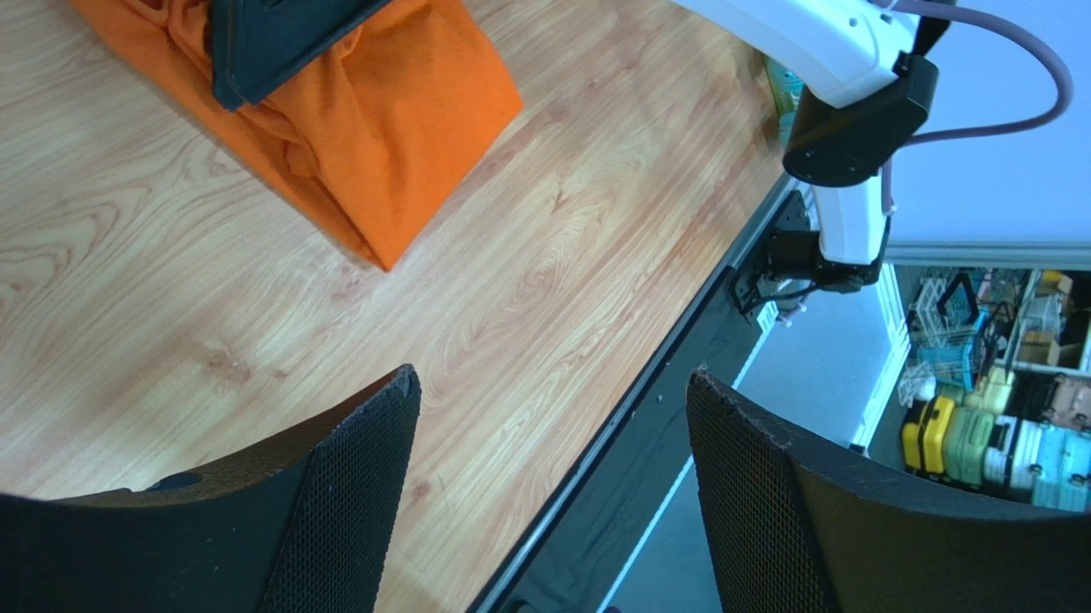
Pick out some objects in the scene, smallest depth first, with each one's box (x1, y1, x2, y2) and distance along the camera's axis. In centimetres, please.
orange cloth: [71, 0, 522, 271]; 34.1 cm
green plastic container: [943, 407, 995, 487]; 348.7 cm
yellow plastic container: [961, 366, 1015, 415]; 363.3 cm
yellow plastic container: [902, 396, 956, 474]; 365.8 cm

